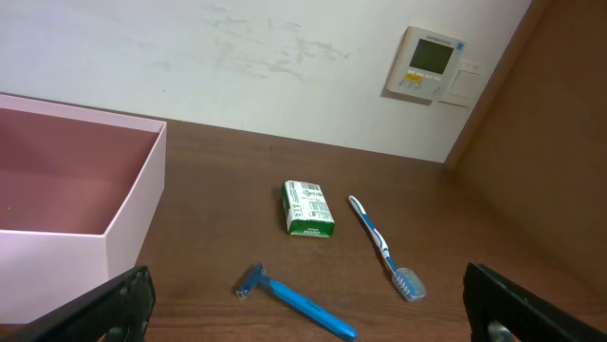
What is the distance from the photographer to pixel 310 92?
2.007 ft

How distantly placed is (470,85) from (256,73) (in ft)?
1.536

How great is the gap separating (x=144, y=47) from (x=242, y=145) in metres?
0.230

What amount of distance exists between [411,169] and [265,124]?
0.334 meters

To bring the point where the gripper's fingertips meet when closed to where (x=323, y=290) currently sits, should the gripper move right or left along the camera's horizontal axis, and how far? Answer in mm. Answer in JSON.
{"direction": "right", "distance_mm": 24}

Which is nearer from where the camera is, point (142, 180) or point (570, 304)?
point (142, 180)

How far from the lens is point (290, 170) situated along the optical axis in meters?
0.530

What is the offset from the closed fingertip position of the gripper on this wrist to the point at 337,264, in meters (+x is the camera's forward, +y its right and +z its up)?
(0.266, 0.043, -0.076)

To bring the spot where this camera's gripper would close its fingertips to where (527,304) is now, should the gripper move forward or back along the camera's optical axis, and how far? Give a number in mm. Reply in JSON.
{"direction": "back", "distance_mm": 29}

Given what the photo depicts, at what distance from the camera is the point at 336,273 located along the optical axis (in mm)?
348

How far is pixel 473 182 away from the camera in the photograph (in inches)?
27.52

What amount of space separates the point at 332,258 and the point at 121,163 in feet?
0.912

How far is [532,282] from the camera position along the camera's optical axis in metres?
0.429

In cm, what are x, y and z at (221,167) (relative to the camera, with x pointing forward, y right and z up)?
(48.1, -12.4, 0.4)

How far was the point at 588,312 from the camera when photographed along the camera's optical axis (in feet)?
1.329

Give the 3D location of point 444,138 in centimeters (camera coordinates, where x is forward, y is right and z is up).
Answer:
(73.6, 34.4, 7.6)

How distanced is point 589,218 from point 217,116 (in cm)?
65.6

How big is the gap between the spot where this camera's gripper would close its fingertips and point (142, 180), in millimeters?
224

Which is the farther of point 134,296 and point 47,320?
point 134,296

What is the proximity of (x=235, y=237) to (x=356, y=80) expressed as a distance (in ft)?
1.353

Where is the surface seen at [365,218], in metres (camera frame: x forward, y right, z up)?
(0.441, 0.093, -0.070)

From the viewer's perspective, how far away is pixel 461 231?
0.504 meters

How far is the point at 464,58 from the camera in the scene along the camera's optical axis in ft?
2.092

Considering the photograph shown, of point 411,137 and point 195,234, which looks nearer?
point 195,234

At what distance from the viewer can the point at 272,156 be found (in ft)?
1.838

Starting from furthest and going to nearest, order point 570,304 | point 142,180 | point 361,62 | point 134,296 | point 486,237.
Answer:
point 361,62
point 486,237
point 570,304
point 142,180
point 134,296

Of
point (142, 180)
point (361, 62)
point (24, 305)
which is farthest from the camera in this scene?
point (361, 62)
